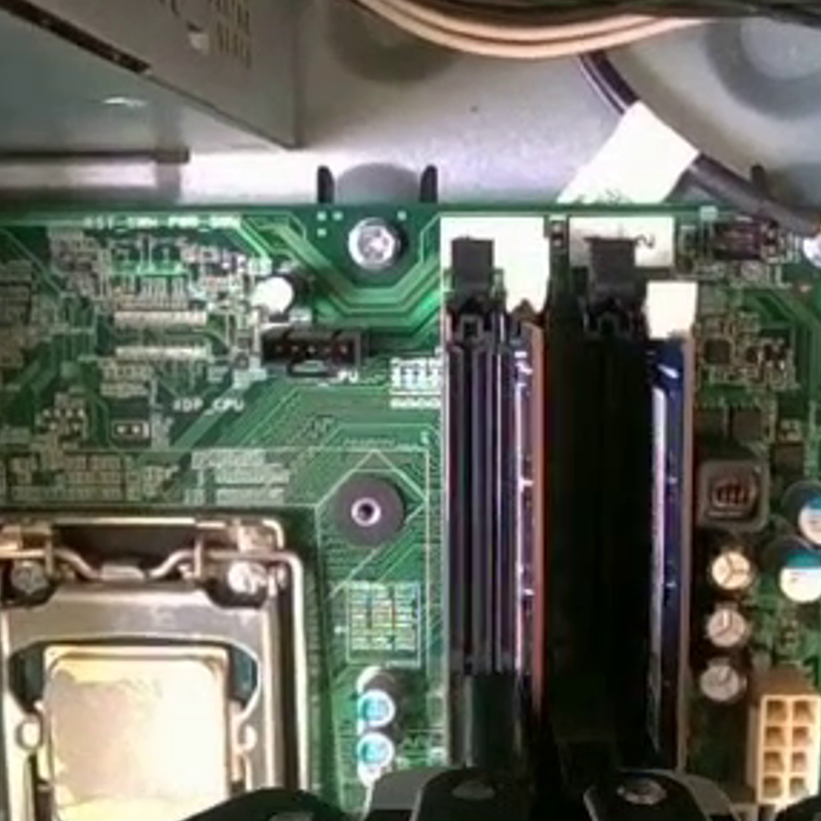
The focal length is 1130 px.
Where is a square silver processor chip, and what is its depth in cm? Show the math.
Pixel: (141, 725)
Endpoints: (47, 742), (233, 742)
Span in pixels = 233 - 47 = 186 px
Actual span ≈ 3.1 cm
Depth = focal length × actual span / span in pixels = 1130 × 3.1 / 186 = 18.8 cm
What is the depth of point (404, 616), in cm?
18.8
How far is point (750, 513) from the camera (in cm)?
17.8
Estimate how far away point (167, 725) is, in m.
0.19
